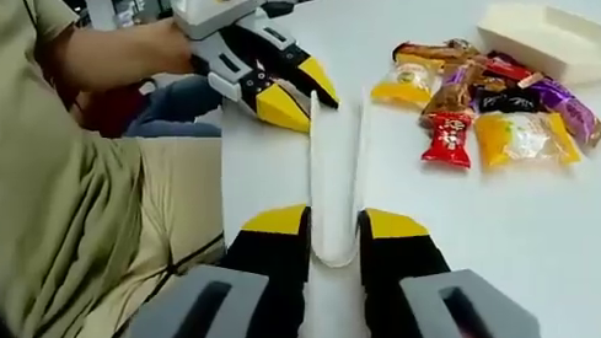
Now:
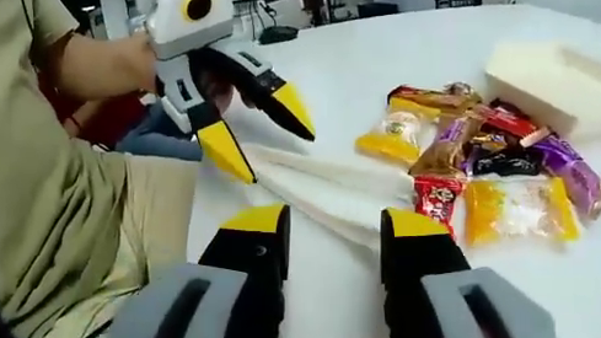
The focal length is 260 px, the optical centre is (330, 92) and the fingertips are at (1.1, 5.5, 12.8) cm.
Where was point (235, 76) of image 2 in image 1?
[261, 51]
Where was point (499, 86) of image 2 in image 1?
[494, 39]
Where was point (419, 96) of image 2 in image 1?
[422, 51]
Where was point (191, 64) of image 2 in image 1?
[226, 41]
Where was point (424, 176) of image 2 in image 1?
[437, 112]
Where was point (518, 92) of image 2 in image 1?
[511, 43]
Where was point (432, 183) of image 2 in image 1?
[445, 117]
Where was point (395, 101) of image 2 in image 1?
[400, 56]
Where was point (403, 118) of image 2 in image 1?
[411, 68]
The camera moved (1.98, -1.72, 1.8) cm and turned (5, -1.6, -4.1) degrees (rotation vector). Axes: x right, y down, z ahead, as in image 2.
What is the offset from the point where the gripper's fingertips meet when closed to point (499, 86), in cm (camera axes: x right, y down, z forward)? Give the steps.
Same point in image 1: (494, 39)
Lens distortion: too large to triangulate
Depth ≈ 20.9 cm
Right of the camera ≈ 16.0 cm
Down from the camera ≈ -0.5 cm
Offset = (right, down, depth) − fingertips = (16.0, -0.5, 20.9) − (1.1, 5.5, 12.8) = (14.9, -6.0, 8.1) cm
Between the fingers? no
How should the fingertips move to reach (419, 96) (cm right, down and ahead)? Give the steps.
Same point in image 1: (422, 51)
Lens distortion: too large to triangulate
Depth ≈ 23.7 cm
Right of the camera ≈ 8.4 cm
Down from the camera ≈ 0.4 cm
Offset = (right, down, depth) − fingertips = (8.4, 0.4, 23.7) − (1.1, 5.5, 12.8) = (7.3, -5.1, 10.9) cm
Between the fingers? no
